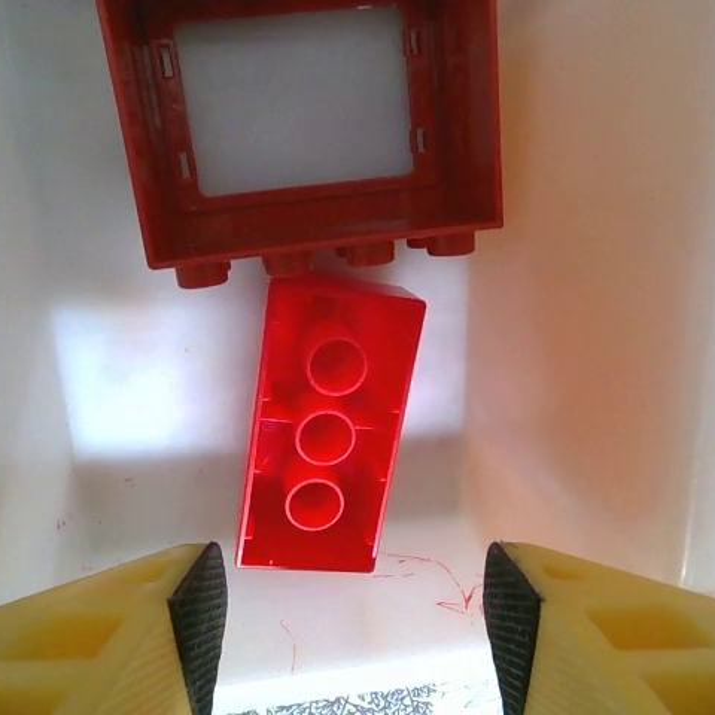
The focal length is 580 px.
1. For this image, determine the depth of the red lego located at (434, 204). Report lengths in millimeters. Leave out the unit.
125
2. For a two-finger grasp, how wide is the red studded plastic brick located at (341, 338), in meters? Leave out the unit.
0.031
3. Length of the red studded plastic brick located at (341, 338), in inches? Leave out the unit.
2.5
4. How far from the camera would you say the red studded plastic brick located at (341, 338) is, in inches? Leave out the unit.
4.5
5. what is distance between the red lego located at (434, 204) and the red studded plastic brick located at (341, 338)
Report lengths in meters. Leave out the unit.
0.037
